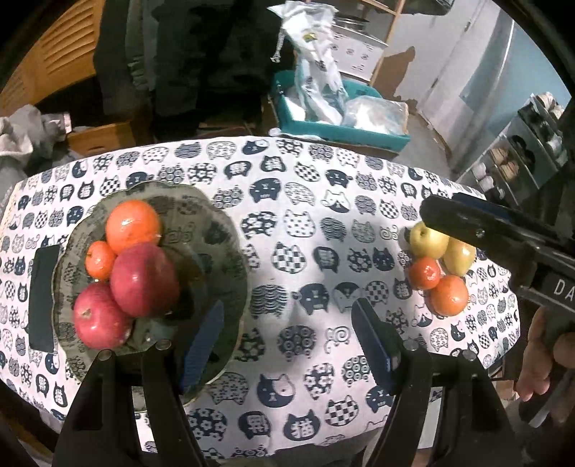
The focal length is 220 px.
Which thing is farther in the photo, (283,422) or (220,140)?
(220,140)

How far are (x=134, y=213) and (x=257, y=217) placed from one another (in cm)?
14.1

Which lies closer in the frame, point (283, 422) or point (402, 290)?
point (283, 422)

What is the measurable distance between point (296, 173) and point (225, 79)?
0.389 metres

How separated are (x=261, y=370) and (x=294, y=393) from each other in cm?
3.9

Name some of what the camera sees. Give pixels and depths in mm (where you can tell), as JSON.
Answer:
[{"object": "bowl", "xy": [219, 230]}, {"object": "cat-print tabletop", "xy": [306, 201], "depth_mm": 276}, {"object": "small tangerine", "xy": [100, 260], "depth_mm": 178}]

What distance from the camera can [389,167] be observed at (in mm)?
354

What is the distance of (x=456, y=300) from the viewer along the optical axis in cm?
23.3

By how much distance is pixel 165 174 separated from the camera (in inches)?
10.59

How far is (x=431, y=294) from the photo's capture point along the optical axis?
26.9 cm

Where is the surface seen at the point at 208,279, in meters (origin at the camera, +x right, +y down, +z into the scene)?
(-0.085, 0.041, 0.230)

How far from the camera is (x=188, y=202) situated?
0.840 feet

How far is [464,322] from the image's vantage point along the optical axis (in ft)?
0.883

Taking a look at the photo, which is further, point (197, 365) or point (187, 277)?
point (187, 277)

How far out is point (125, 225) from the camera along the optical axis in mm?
182

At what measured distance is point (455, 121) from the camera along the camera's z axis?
112.6 cm

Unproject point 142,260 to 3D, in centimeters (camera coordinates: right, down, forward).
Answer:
(-12.6, 1.6, 16.4)

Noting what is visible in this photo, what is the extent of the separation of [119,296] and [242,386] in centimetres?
14.5
